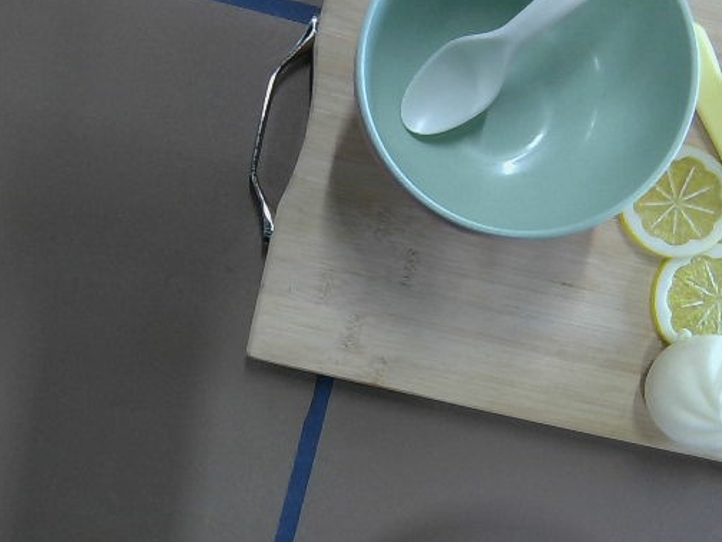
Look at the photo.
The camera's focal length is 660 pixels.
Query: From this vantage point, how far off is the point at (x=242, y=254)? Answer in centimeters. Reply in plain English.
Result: The picture puts the point at (x=242, y=254) at a depth of 34 cm.
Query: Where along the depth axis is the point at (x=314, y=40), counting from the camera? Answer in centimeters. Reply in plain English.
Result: The camera is separated from the point at (x=314, y=40) by 34 cm.
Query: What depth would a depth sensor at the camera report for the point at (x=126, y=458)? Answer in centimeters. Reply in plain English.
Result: In this image, the depth of the point at (x=126, y=458) is roughly 34 cm.
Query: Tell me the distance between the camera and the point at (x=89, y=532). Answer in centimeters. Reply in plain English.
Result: Seen from the camera, the point at (x=89, y=532) lies at a depth of 34 cm.
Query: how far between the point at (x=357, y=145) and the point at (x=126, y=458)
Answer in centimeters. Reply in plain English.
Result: The point at (x=126, y=458) lies at a distance from the point at (x=357, y=145) of about 20 cm.
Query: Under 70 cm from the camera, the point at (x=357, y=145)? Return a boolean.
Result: True
